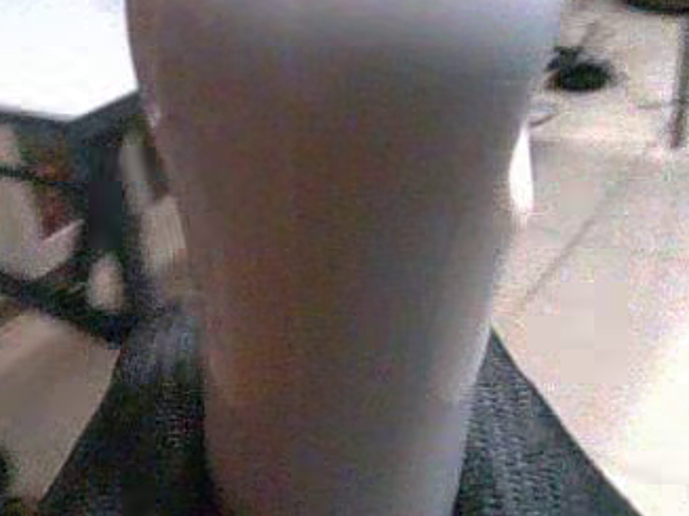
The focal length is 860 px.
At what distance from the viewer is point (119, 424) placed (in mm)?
67

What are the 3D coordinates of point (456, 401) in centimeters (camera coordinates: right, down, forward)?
(0.7, 1.0, 5.9)

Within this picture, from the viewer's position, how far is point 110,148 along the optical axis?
610 millimetres

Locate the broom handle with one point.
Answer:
[348, 135]

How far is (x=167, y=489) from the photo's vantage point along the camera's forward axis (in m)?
0.06

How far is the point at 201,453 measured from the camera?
0.213 feet

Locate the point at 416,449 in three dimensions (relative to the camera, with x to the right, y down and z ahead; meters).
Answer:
(0.005, 0.013, 0.058)

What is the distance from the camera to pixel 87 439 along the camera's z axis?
68mm

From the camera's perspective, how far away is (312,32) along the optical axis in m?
0.06

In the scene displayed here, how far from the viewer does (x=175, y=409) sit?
0.219ft

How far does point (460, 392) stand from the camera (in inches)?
2.34
